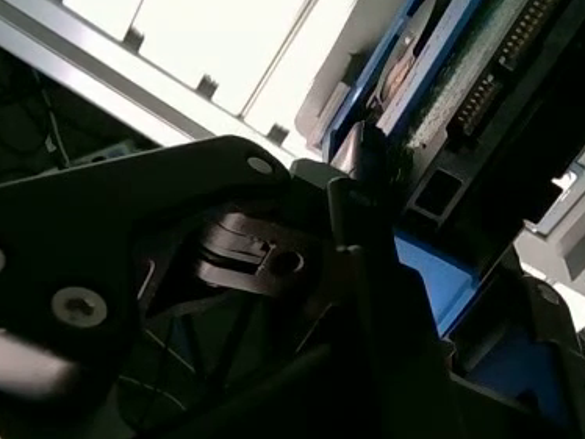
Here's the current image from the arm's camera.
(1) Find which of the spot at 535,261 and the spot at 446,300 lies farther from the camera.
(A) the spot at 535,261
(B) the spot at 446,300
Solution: A
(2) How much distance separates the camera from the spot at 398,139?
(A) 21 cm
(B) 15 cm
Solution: B
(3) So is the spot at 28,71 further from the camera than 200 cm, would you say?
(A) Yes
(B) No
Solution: B
